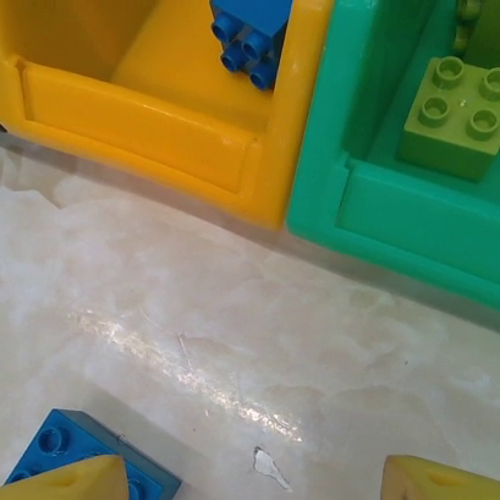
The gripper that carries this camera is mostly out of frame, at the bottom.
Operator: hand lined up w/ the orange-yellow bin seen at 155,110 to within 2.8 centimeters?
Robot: nope
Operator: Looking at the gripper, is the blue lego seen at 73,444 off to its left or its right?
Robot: left
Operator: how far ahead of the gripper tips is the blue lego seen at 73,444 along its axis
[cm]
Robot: around 5.2 centimeters
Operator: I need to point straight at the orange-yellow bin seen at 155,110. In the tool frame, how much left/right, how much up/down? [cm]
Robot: left 3.2 centimeters / up 6.0 centimeters
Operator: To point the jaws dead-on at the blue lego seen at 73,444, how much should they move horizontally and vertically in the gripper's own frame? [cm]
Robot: left 5.9 centimeters / down 3.9 centimeters
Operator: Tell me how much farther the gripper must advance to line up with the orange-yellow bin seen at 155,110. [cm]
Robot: around 9.9 centimeters
